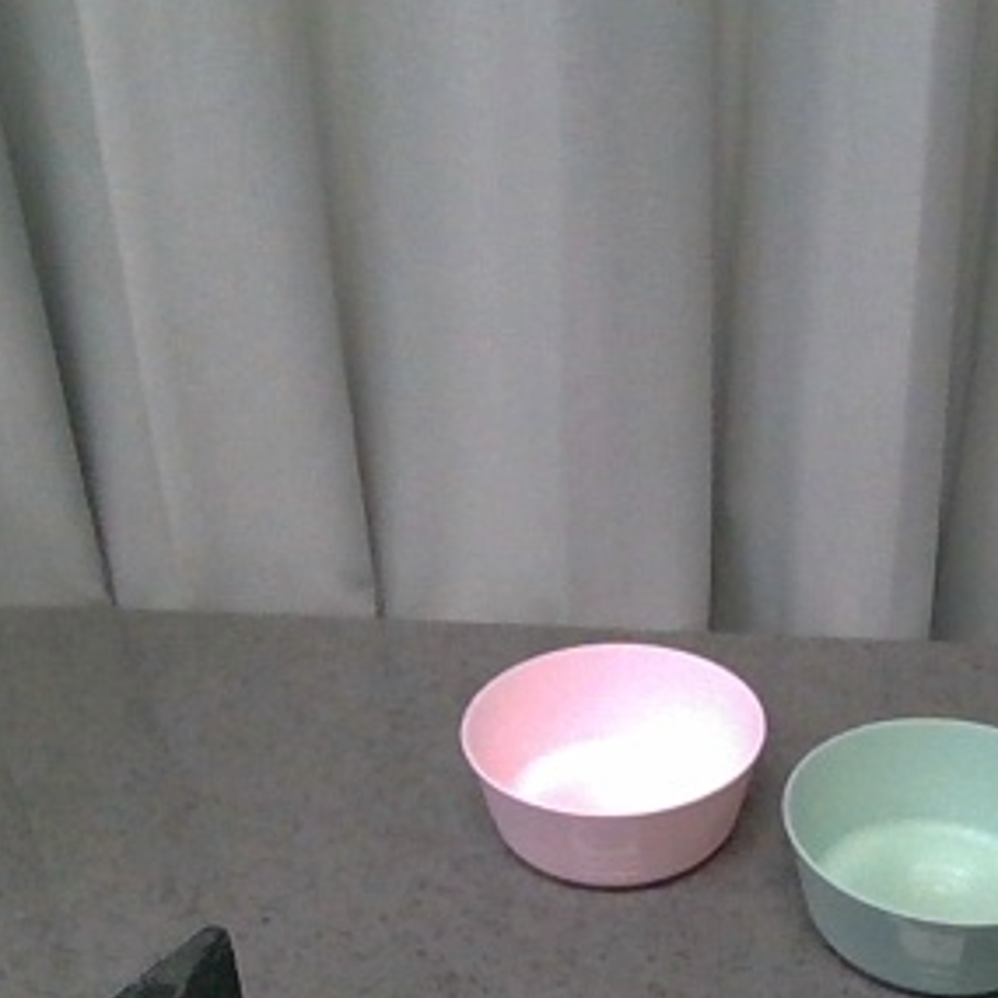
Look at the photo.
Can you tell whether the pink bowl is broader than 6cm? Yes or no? Yes.
